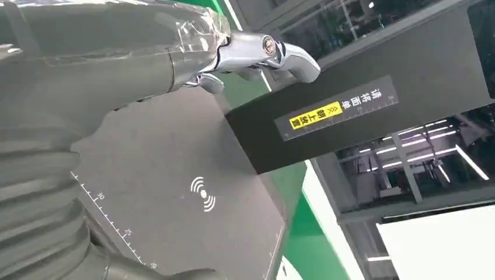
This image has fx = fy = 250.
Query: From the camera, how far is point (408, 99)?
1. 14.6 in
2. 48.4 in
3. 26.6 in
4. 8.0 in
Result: 1.
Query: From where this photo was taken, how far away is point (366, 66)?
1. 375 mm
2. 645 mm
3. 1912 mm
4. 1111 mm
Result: 1.
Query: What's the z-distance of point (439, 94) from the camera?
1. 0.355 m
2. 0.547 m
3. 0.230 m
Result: 1.
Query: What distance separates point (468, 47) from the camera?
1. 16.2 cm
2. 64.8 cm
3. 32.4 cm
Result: 3.
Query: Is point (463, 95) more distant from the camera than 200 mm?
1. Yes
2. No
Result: 1.
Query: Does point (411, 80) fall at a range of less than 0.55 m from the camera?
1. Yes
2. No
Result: 1.
